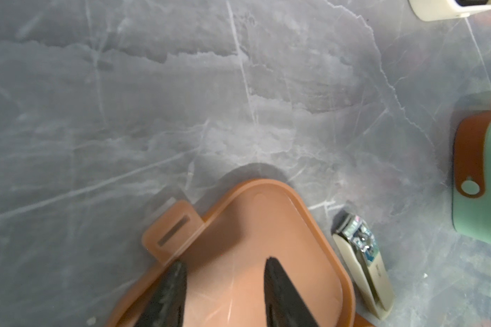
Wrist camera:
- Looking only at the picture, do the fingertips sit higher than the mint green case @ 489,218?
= no
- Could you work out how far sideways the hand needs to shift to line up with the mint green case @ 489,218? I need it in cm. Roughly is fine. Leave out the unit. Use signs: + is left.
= -22
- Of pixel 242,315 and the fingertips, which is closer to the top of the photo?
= the fingertips
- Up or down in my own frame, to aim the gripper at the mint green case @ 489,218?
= down
